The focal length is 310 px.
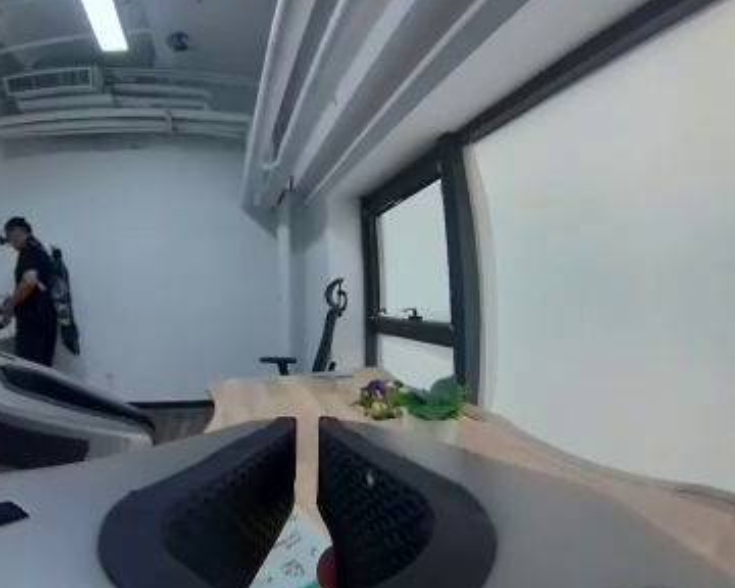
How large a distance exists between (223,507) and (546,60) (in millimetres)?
1237

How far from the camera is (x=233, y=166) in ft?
9.09

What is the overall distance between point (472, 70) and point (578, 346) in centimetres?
93.1

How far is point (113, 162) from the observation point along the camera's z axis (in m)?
2.25

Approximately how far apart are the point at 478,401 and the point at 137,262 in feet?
9.61

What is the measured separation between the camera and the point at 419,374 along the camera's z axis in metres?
1.74

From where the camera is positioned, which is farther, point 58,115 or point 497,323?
point 58,115

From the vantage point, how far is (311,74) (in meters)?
1.09

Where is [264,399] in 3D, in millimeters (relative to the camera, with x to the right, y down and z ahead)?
(-345, 370, 999)

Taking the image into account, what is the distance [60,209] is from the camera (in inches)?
79.38

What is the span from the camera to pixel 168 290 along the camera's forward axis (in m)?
2.49

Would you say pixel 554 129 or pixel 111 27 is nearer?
pixel 554 129

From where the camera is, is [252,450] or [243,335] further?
[243,335]

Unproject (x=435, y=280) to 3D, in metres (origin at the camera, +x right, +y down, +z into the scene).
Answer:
(0.354, -0.066, 1.611)

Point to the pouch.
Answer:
(286,568)

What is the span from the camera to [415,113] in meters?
1.11

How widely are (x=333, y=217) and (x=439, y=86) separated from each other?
50.65 inches

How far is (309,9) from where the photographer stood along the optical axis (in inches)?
28.98
